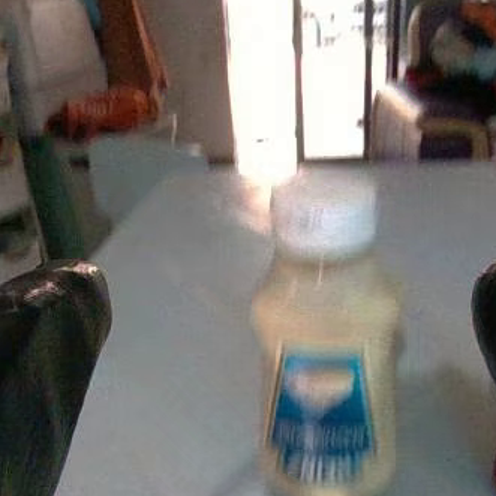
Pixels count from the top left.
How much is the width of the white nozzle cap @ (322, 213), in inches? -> 1.5 in or so.
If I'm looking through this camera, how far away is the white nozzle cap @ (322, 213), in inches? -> It's about 8.5 in away.
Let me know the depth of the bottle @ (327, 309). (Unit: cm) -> Roughly 23.0 cm from the viewpoint.
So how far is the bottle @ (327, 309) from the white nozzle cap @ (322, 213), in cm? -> The distance is about 3.8 cm.
